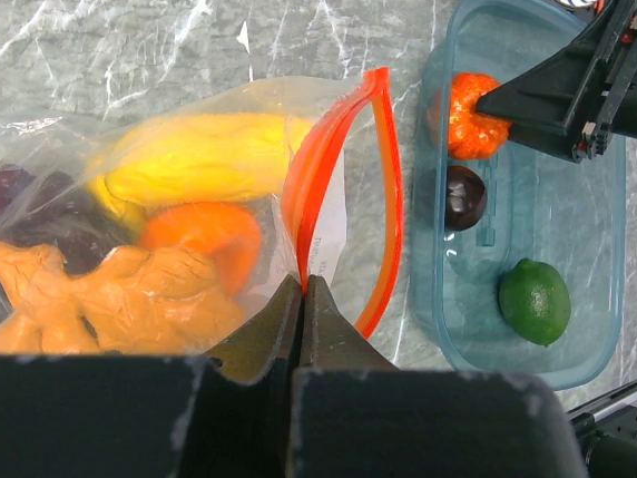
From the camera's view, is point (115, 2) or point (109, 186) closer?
point (109, 186)

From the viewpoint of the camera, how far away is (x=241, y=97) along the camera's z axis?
35.3cm

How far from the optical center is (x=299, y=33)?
383 millimetres

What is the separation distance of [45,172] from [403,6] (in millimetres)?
360

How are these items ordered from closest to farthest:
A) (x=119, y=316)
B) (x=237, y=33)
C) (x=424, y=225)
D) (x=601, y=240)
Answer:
1. (x=119, y=316)
2. (x=237, y=33)
3. (x=424, y=225)
4. (x=601, y=240)

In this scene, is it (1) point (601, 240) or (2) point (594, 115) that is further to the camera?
(1) point (601, 240)

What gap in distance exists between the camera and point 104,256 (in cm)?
22.9

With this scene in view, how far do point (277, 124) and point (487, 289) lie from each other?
1.054ft

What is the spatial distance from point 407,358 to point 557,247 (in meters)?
0.249

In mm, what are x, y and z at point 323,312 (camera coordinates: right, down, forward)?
(1, 18, 107)

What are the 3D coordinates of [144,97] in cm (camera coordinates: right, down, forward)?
(-13.1, -10.6, 32.6)

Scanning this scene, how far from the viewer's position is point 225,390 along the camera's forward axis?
41 millimetres

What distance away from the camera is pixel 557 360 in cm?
44.0

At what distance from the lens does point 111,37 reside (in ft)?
1.043

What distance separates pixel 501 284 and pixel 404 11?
29.8 cm

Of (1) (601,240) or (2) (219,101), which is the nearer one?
(2) (219,101)

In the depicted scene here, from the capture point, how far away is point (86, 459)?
3.0 cm

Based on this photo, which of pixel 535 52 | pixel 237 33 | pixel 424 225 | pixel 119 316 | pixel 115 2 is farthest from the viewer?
pixel 535 52

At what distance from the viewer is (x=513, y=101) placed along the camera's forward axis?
0.349 metres

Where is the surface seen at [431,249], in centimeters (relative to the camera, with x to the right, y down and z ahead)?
(9.9, 0.9, 38.0)

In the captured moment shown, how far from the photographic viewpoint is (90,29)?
0.312 metres

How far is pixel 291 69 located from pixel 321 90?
0.105 ft

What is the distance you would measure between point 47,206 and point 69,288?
68 millimetres
